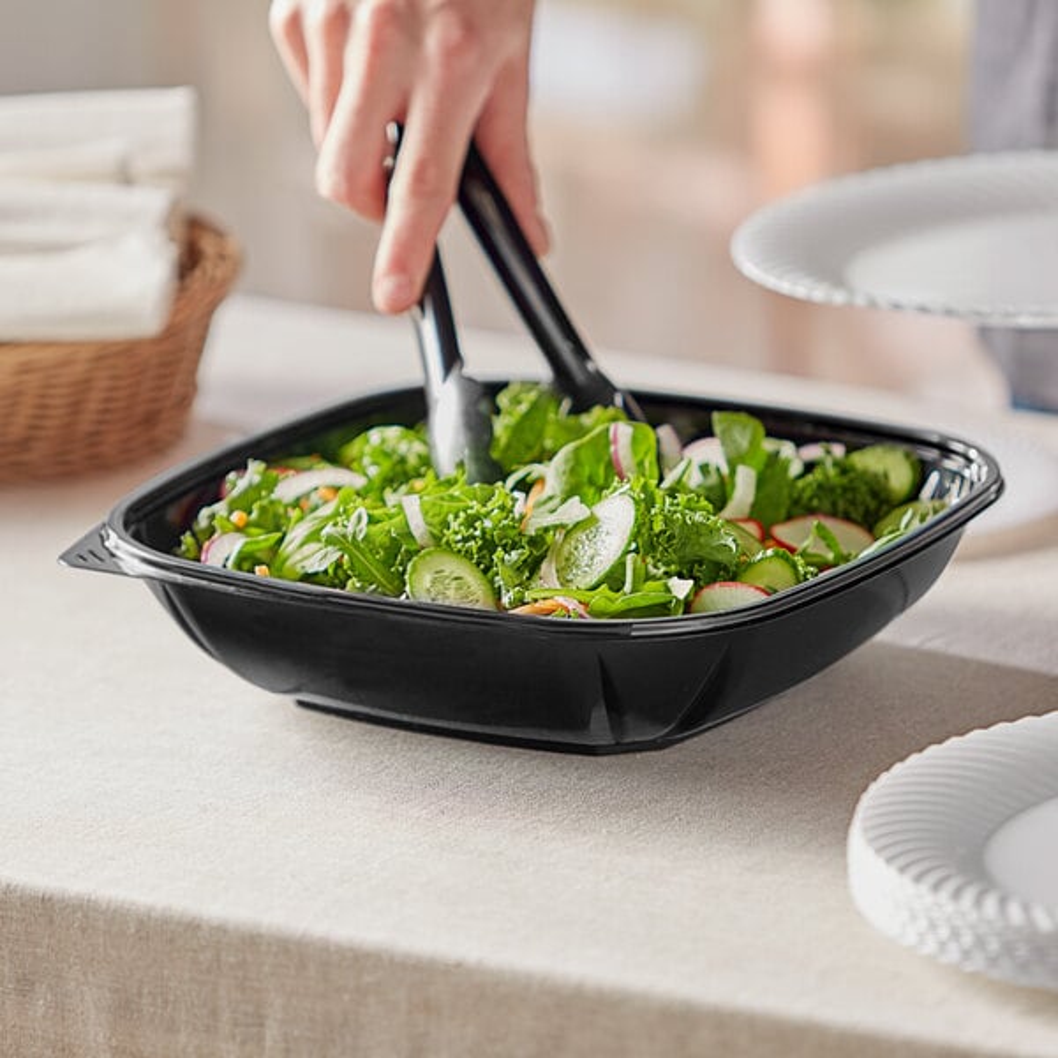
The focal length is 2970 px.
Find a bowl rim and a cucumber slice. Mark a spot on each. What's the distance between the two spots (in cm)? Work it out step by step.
Bowl rim: pixel (614, 628), depth: about 82.4 cm
Cucumber slice: pixel (596, 543), depth: about 88.0 cm
Offset in the image plane: about 2.3 cm
Depth offset = 88.0 - 82.4 = 5.6 cm
Straight-line distance = sqrt(offset in the image plane^2 + depth offset^2) = sqrt(2.3^2 + 5.6^2) = 6.1 cm
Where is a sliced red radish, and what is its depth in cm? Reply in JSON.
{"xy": [812, 542], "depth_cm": 92.0}
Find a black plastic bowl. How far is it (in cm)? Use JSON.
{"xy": [533, 651], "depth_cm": 83.9}
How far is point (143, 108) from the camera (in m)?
1.271
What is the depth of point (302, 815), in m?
0.866
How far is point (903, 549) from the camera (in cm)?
87.0
